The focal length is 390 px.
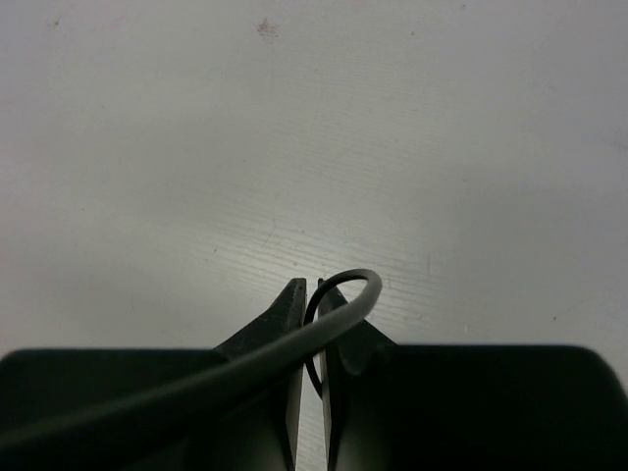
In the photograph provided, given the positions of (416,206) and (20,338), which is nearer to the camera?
(416,206)

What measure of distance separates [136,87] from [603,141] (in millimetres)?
321

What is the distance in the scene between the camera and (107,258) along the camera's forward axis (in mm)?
263

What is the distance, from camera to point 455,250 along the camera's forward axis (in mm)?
224

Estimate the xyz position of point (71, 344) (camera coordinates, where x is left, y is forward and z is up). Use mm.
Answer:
(157, 251, -73)

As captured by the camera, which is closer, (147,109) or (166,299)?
(166,299)

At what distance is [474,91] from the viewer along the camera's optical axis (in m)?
0.247

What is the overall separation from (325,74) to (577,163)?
169 mm

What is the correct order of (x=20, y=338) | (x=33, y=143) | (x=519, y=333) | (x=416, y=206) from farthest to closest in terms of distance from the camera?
(x=33, y=143), (x=20, y=338), (x=416, y=206), (x=519, y=333)

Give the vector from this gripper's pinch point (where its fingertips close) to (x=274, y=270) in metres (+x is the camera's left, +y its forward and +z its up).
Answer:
(0.022, 0.091, -0.002)

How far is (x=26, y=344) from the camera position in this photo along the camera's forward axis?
256 millimetres

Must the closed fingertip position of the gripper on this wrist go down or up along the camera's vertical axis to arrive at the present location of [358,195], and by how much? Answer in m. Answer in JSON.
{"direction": "up", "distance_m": 0.045}

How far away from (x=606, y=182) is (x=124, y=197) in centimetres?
30.7

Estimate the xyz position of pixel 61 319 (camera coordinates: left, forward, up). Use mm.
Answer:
(167, 257, -57)

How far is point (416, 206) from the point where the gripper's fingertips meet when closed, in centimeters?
11.3

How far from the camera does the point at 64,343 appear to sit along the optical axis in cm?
25.3

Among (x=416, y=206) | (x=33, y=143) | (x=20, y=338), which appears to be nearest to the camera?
(x=416, y=206)

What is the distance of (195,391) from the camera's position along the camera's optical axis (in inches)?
1.51

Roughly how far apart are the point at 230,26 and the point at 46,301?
9.47 inches

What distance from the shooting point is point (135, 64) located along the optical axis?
0.304m

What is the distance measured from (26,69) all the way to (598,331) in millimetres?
452

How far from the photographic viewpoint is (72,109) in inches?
11.93

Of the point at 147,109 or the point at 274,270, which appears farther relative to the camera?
the point at 147,109

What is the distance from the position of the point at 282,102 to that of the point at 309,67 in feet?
0.108

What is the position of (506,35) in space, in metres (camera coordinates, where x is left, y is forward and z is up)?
(-0.130, 0.254, 0.131)

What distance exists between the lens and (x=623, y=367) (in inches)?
7.65

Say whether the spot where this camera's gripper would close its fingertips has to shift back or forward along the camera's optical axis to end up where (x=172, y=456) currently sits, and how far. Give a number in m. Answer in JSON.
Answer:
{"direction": "back", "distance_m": 0.116}
